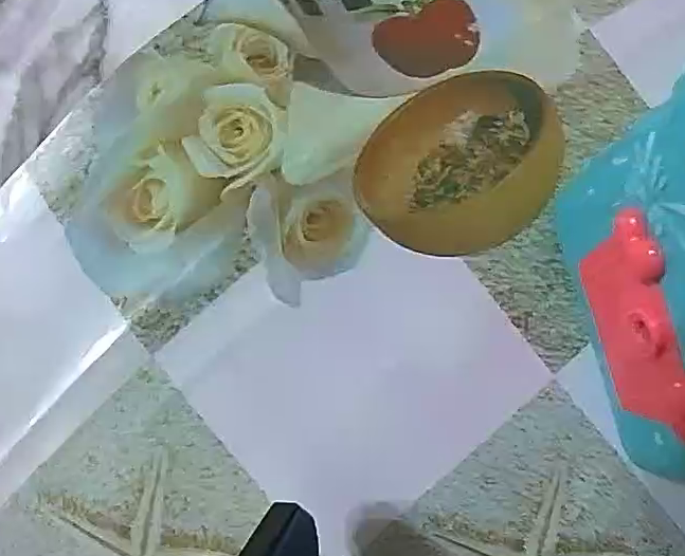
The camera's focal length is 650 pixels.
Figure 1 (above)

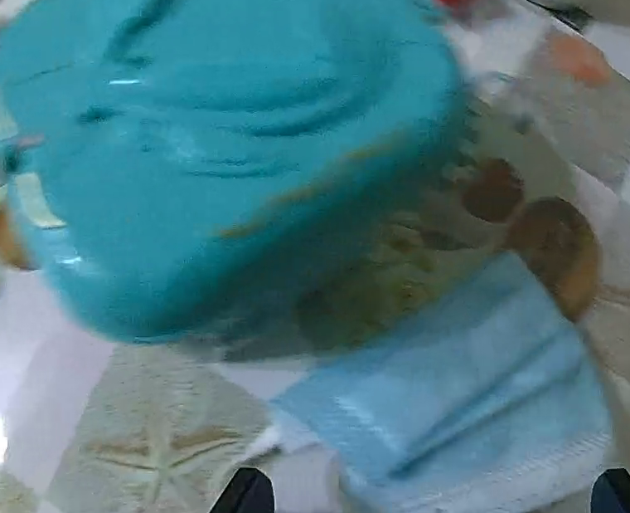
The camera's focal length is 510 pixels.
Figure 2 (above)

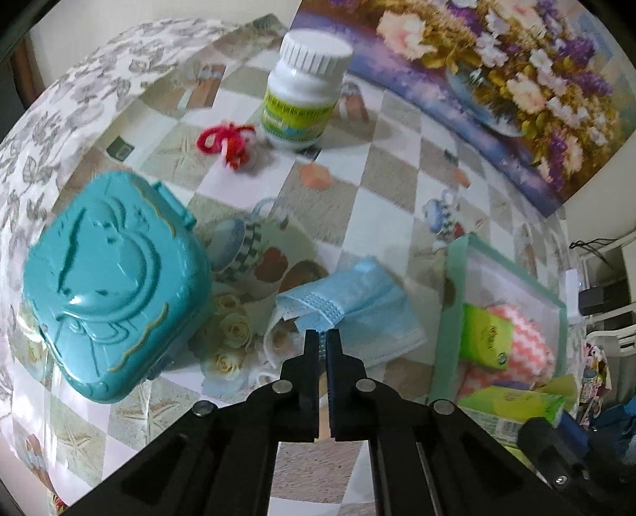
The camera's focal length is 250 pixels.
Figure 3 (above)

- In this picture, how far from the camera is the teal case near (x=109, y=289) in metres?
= 0.064
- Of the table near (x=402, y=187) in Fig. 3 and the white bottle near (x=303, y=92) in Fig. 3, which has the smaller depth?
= white bottle
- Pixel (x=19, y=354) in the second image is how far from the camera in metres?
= 0.149
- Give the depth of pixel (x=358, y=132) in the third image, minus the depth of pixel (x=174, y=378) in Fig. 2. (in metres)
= 0.101
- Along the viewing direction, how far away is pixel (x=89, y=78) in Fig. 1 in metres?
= 0.151
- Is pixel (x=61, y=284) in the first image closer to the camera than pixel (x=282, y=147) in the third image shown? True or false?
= True.
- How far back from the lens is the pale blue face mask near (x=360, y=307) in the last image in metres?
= 0.146
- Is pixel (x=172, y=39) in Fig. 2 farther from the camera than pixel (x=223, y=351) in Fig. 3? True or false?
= False.
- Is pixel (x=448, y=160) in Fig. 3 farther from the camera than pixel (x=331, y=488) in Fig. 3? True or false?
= True.
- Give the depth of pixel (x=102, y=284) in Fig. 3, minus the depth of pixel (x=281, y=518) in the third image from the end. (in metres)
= -0.042
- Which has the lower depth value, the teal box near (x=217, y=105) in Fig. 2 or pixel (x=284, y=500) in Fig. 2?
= teal box near (x=217, y=105) in Fig. 2
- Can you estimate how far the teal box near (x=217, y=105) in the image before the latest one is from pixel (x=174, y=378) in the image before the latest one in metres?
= 0.099
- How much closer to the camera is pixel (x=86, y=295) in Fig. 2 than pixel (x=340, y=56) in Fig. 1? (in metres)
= 0.078
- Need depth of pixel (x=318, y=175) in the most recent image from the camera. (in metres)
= 0.215
